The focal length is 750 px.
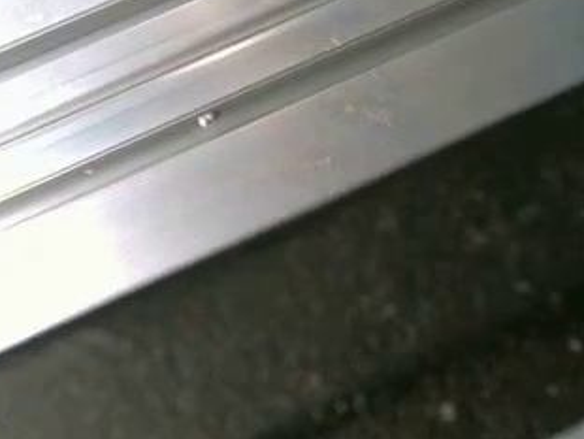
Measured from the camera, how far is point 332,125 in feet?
0.658

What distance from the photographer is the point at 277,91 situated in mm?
203

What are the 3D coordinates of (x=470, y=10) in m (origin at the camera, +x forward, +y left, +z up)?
(0.200, -0.050, 0.058)

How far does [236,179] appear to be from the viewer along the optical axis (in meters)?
0.201

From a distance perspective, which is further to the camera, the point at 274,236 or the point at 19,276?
the point at 19,276

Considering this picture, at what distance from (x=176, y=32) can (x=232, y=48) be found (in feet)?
0.054

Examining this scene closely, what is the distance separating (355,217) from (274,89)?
175 millimetres

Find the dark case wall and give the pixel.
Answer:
(526, 313)

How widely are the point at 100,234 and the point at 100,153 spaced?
0.022m

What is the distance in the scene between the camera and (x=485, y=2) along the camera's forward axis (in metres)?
0.200

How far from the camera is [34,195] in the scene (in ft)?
0.668

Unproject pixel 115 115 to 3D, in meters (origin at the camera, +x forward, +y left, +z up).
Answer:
(0.206, 0.047, 0.028)

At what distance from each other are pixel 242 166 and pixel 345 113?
31mm

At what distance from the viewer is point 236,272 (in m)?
0.033

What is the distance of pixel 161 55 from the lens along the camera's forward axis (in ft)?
0.681

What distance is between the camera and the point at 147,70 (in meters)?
0.207
